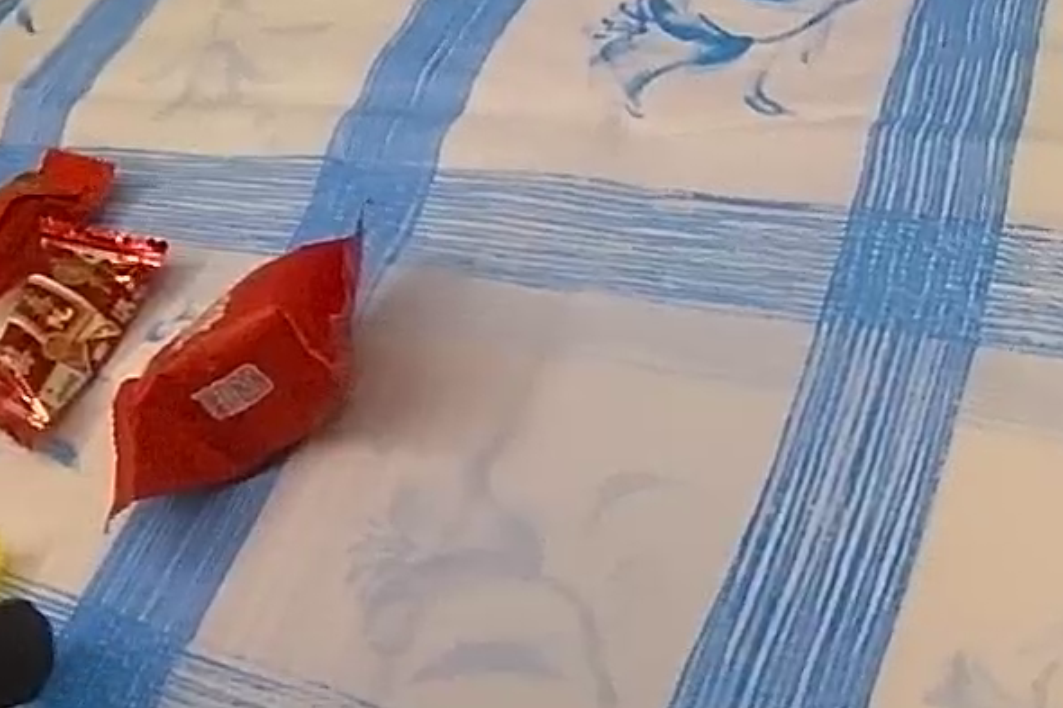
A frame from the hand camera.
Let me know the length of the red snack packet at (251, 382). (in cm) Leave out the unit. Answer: 6.1
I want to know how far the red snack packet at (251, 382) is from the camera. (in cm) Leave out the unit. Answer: 23.3
